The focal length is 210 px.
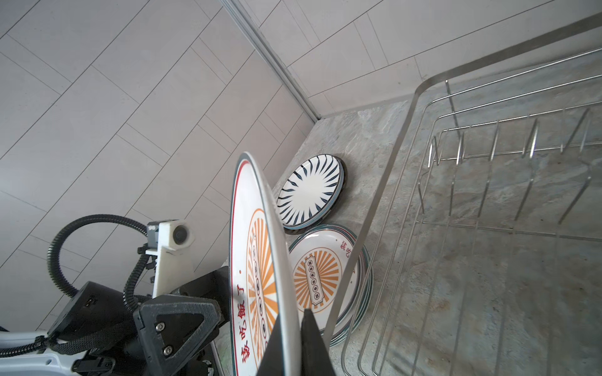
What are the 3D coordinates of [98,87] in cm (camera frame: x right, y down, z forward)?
(-47.7, -27.2, 52.9)

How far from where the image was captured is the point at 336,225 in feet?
1.293

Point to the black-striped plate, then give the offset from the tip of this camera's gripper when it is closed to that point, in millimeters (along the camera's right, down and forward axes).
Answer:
(309, 192), offset (51, -73, 432)

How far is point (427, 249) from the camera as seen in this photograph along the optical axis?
300mm

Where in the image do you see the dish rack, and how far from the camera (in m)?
(488,211), 0.274 m

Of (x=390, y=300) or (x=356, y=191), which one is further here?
(x=356, y=191)

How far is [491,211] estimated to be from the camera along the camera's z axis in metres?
0.272

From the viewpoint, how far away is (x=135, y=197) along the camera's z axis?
23.53 inches

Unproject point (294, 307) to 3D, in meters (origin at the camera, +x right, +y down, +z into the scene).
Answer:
(0.002, 0.033, 0.071)

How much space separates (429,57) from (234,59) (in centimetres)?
54.1

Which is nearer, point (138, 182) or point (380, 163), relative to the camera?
point (380, 163)

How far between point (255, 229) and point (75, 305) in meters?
0.225

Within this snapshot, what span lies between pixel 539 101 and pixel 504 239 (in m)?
0.216

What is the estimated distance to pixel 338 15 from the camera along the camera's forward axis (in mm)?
489

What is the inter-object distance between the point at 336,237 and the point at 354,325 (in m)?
0.137

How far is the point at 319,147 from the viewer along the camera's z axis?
2.210 feet

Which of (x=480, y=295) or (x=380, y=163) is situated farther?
(x=380, y=163)

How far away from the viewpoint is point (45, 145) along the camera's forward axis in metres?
0.498

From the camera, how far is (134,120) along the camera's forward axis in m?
0.573
